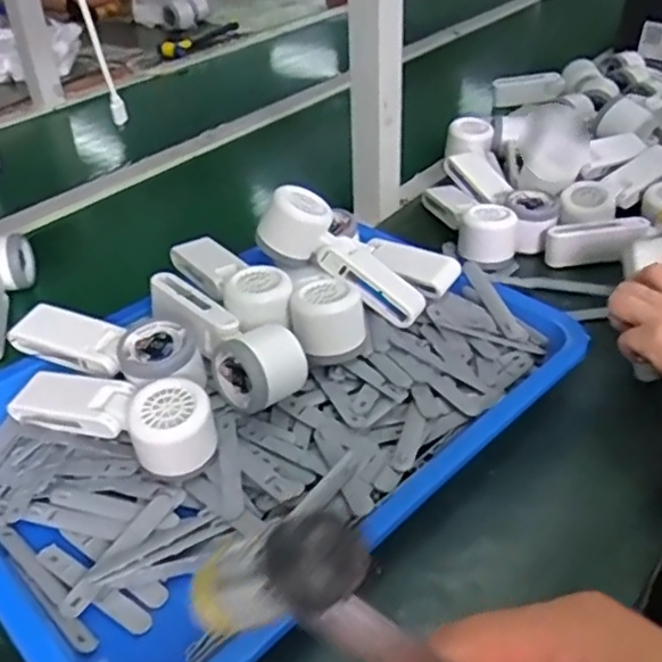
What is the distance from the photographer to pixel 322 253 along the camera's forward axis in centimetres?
62.7

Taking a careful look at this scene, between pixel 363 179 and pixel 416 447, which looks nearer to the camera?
pixel 416 447

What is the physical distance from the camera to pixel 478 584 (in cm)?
44.8

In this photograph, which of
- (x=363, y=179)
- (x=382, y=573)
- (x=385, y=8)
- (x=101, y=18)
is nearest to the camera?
(x=382, y=573)

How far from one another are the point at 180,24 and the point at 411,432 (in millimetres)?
1510

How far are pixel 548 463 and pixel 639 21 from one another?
1.103 meters

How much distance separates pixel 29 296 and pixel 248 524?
17.44 inches

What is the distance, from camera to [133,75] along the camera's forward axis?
1421 mm

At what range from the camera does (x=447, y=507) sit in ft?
1.630

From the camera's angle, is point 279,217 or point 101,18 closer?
point 279,217

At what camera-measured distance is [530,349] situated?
23.86 inches

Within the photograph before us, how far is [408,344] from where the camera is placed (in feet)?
2.025

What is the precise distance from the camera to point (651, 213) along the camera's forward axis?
74.8cm

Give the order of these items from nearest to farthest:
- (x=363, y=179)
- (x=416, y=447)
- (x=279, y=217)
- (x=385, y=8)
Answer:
(x=416, y=447), (x=279, y=217), (x=385, y=8), (x=363, y=179)

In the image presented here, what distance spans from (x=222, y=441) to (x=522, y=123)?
658 mm

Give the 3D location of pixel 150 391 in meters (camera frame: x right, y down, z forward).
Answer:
(-0.128, 0.043, 0.497)

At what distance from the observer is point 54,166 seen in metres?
1.323

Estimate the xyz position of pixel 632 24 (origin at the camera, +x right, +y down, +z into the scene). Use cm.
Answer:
(56.1, -56.9, 130.1)

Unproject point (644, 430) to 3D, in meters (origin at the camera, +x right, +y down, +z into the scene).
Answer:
(0.232, 0.074, 0.518)

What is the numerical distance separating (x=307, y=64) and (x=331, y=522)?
6.083 feet

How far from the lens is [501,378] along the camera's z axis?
0.574 meters

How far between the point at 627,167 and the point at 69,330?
59.3cm

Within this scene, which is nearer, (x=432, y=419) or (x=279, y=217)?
(x=432, y=419)
